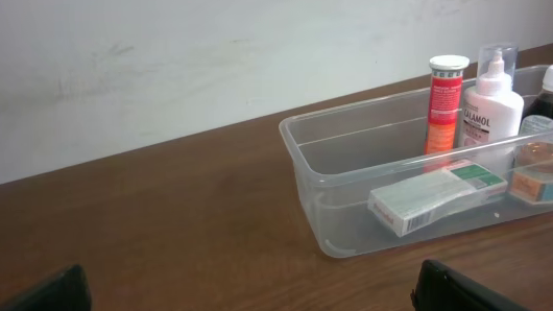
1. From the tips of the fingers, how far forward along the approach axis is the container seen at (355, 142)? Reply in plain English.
Around 29.5cm to go.
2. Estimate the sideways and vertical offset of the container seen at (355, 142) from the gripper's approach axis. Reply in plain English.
Move the gripper 11.6cm to the right and 8.4cm down.
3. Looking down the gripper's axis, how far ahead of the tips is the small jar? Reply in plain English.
That'd be 19.5cm.
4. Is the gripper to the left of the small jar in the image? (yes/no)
Yes.
